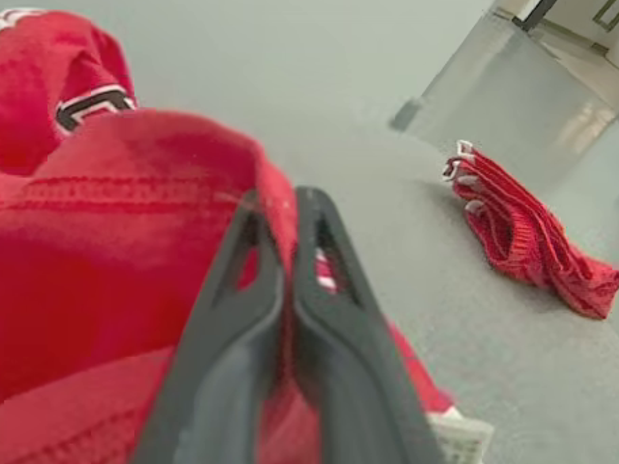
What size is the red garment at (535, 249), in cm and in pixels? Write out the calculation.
Real size ≈ 18.5 cm
Opposite edges: (447, 172), (607, 313)
Size in pixels = √((607 - 447)² + (313 - 172)²) = 213 px
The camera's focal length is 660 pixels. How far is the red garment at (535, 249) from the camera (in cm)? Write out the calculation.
Depth = focal length × real size / size in pixels = 660 × 18.5 / 213 = 57.3 cm
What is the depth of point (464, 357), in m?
0.418
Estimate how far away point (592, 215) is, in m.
2.365
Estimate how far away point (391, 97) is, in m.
1.236
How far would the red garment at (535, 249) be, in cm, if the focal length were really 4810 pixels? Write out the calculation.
Depth = focal length × real size / size in pixels = 4810 × 18.5 / 213 = 417.8 cm
